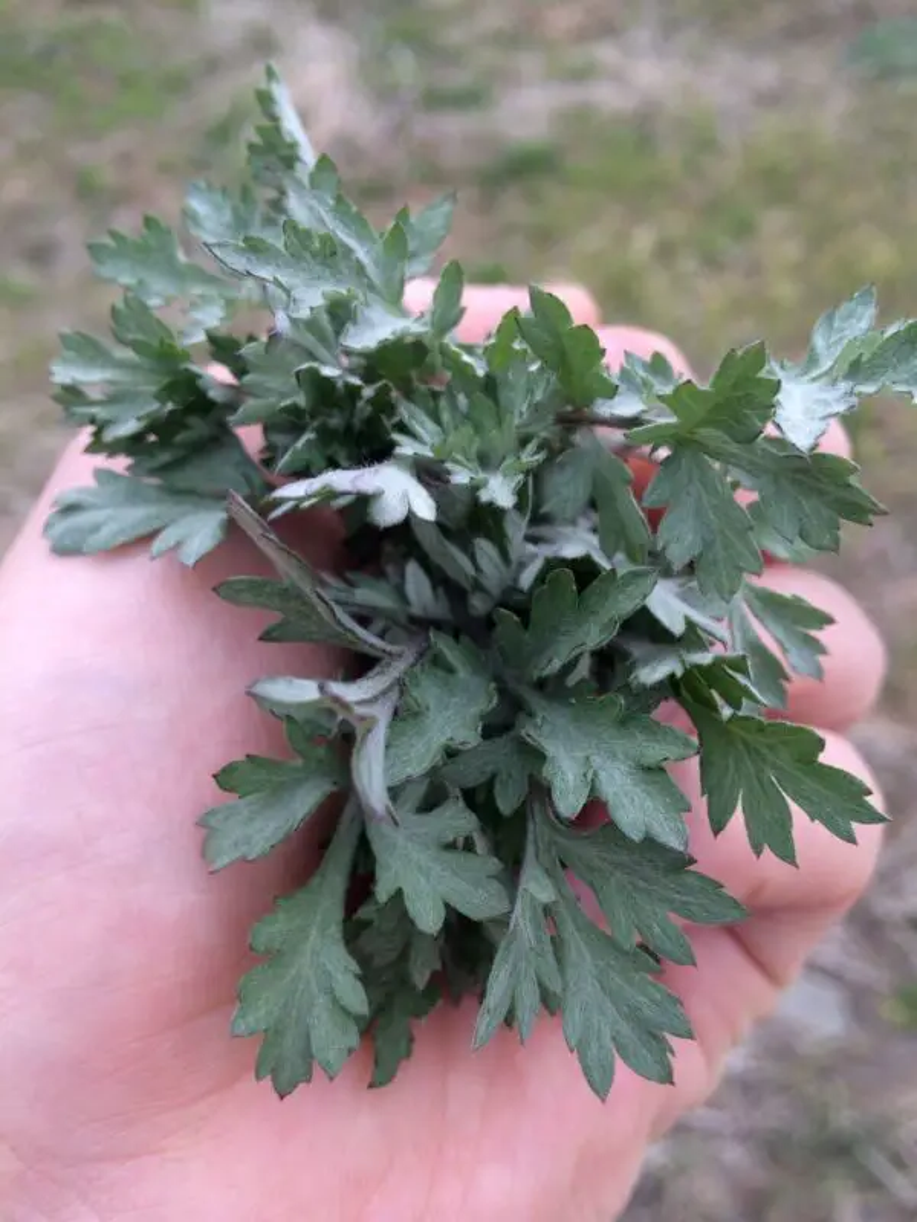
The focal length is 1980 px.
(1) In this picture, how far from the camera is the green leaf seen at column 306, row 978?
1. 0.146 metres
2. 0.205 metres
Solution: 2.
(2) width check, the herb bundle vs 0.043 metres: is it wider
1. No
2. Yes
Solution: 2.
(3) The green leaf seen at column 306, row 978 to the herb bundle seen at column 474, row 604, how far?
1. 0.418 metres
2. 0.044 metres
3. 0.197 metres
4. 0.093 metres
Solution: 2.
